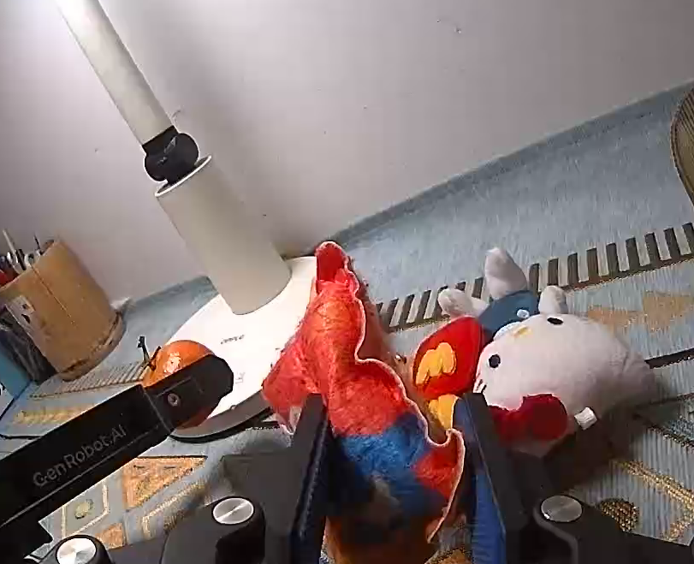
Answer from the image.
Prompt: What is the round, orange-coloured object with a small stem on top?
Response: An orange or similar citrus fruit

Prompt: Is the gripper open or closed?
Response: Partly open, around a fabric item

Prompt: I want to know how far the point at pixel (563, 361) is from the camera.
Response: Maybe 158 mm.

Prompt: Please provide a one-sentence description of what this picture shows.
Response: A robotic gripper is positioned around a colourful fabric item on a patterned cloth surface, with soft toys, a white lamp stand, an orange fruit and a container of pens nearby.

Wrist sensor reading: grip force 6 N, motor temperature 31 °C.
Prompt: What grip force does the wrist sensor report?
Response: The wrist sensor reports a grip force of 6 N.

